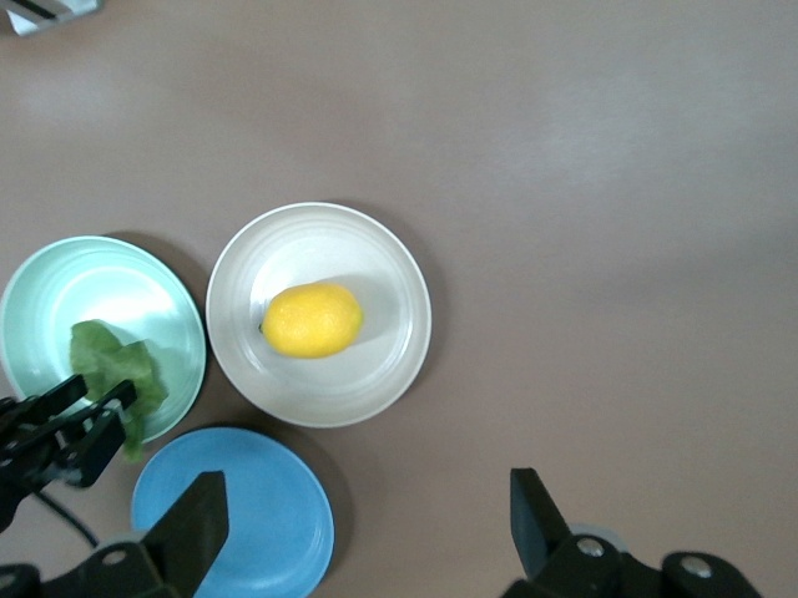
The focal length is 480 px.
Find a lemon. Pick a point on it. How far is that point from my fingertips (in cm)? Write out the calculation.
Where the fingertips would meet: at (370, 476), depth: about 16.4 cm
Lemon: at (314, 318), depth: about 38.2 cm
Ahead = object depth - fingertip depth = 38.2 - 16.4 = 21.8 cm
Right of the fingertips: about -5.8 cm
Down from the fingertips: about -4.6 cm
Total distance = sqrt(ahead^2 + right^2 + down^2) = sqrt(21.8^2 + (-5.8)^2 + (-4.6)^2) = 23.0 cm
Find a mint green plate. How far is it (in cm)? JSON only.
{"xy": [79, 279], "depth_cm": 45.9}
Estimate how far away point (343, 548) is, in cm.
48.0
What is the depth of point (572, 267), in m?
0.421
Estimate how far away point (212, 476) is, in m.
0.142
